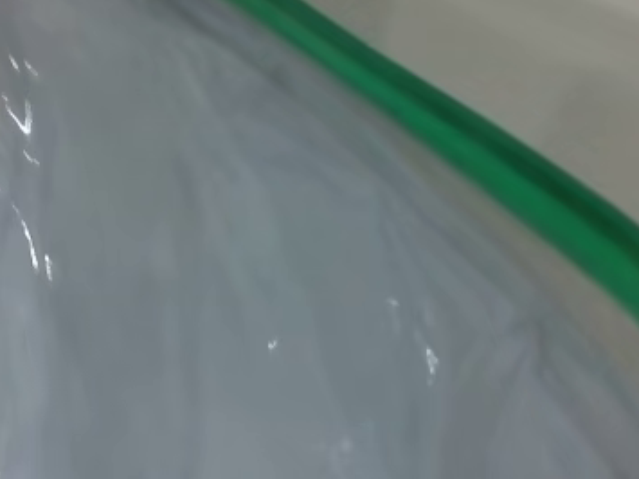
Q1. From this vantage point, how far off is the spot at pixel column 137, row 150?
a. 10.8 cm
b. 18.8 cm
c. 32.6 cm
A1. c

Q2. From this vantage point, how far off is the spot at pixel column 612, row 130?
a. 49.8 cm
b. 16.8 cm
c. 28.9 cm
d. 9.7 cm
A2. c

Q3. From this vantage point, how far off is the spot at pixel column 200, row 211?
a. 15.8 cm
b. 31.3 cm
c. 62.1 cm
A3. b

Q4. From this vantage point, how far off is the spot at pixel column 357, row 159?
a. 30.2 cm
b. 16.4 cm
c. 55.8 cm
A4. a

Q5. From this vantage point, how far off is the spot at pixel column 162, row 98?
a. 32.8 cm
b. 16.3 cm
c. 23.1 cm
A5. a

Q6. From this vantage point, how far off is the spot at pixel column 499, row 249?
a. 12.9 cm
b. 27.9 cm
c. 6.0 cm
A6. b

